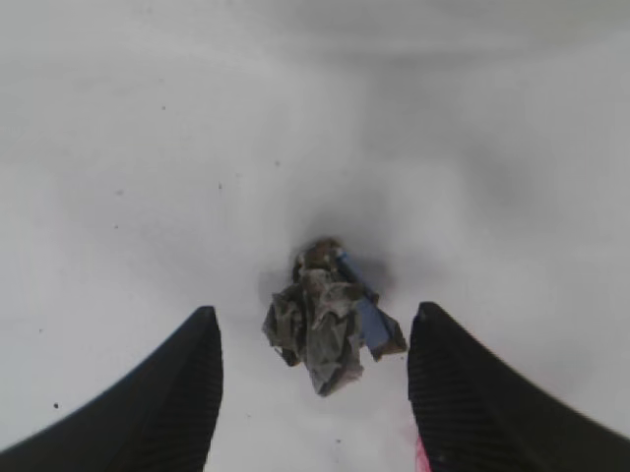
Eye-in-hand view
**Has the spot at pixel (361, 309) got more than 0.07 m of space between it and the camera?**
yes

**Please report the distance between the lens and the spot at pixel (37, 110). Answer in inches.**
around 5.1 in

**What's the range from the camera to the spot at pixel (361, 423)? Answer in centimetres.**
around 16.1 cm

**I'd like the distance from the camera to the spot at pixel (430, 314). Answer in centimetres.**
around 10.9 cm

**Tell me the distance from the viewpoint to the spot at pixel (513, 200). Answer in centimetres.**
around 13.0 cm

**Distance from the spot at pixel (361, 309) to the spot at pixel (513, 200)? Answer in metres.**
around 0.050 m

